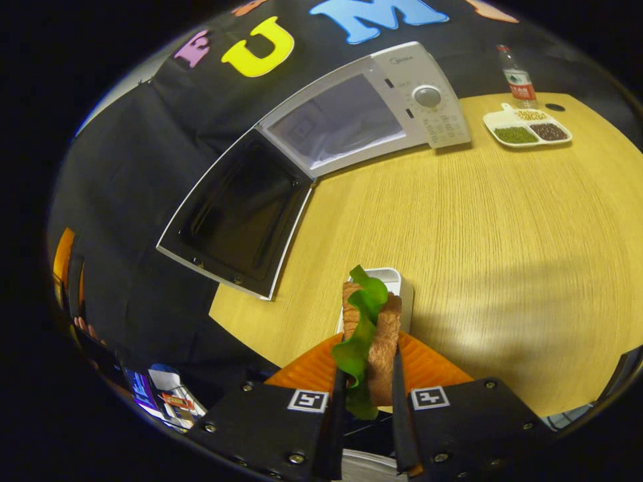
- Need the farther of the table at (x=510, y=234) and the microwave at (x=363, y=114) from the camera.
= microwave
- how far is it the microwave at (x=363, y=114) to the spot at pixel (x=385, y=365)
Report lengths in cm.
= 47.7
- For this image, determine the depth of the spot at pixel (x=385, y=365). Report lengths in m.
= 0.093
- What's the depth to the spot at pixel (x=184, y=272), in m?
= 0.846
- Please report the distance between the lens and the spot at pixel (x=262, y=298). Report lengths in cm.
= 39.4
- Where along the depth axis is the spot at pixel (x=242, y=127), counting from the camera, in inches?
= 30.7
